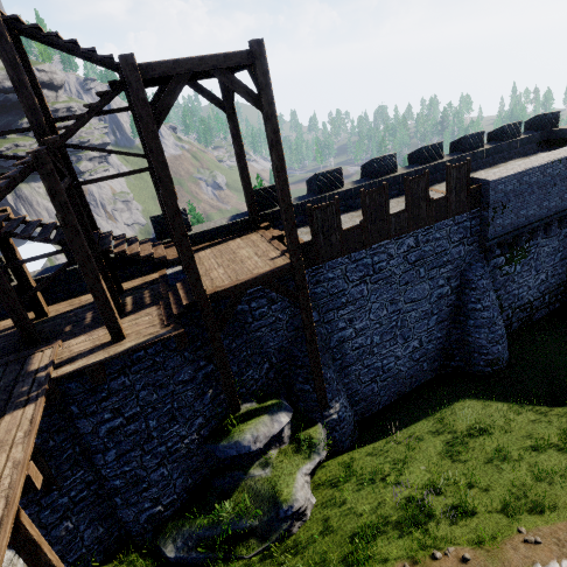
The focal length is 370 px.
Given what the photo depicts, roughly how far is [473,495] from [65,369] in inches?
483

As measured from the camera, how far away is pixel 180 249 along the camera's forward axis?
32.2ft

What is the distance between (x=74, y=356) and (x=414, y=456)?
11502 millimetres

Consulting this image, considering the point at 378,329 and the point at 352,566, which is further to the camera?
the point at 378,329

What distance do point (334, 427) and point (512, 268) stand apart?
11.4 meters

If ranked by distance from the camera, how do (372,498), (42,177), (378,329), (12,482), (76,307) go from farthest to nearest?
(378,329) > (76,307) > (372,498) > (42,177) > (12,482)

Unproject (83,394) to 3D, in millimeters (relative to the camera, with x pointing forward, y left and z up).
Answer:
(10435, 5148, -2833)

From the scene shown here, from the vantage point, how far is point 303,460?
12976 mm

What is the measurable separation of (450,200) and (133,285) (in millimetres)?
12421

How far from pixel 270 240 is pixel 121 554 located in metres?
10.2

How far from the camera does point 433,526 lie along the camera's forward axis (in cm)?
1107

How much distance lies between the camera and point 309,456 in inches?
517

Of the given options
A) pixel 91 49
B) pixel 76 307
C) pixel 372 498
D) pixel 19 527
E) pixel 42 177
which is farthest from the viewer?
pixel 76 307

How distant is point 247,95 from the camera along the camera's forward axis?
8.98m

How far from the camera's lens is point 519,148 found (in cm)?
1954

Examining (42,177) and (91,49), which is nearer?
(42,177)

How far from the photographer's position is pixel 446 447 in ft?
45.7

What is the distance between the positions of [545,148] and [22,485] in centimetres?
2644

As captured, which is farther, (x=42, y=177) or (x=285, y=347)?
(x=285, y=347)

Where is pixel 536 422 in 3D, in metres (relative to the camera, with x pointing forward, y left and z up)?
(14.16, -9.73, -5.30)

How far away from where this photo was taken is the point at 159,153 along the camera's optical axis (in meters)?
8.73

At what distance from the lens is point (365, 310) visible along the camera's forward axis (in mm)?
14745

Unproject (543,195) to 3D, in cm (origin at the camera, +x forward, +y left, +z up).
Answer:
(1548, -1155, 392)
